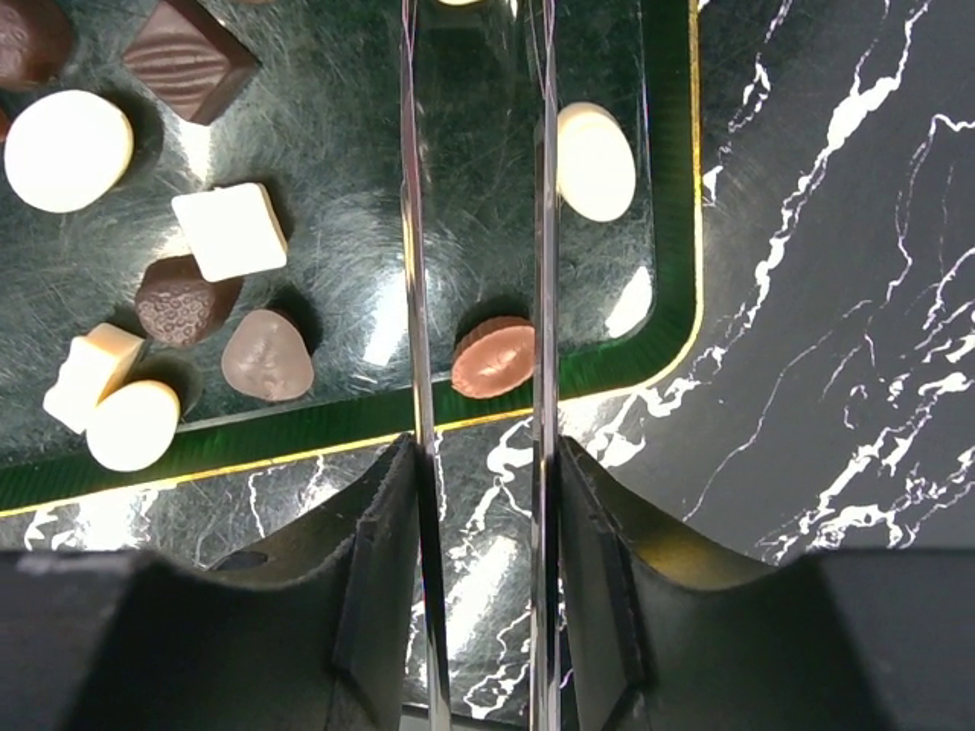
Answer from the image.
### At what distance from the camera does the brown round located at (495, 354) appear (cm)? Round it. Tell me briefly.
Roughly 21 centimetres from the viewpoint.

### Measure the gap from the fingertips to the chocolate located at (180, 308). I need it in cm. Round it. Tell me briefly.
Close to 12 centimetres.

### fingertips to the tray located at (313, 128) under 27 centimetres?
yes

